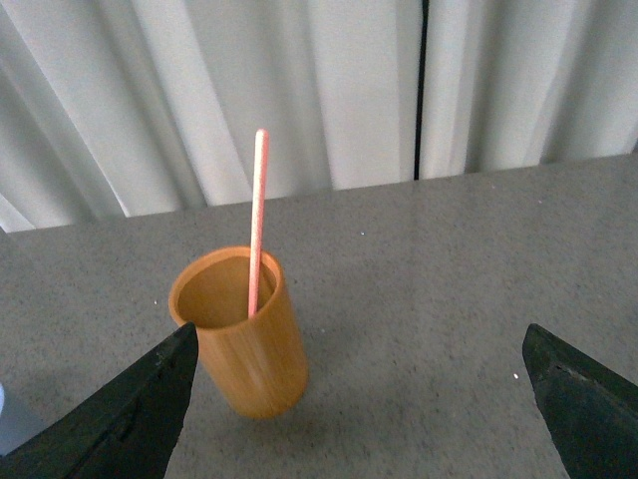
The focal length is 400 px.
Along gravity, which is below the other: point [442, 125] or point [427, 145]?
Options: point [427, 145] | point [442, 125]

point [427, 145]

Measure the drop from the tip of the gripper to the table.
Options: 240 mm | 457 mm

240 mm

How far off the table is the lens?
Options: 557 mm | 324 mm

324 mm

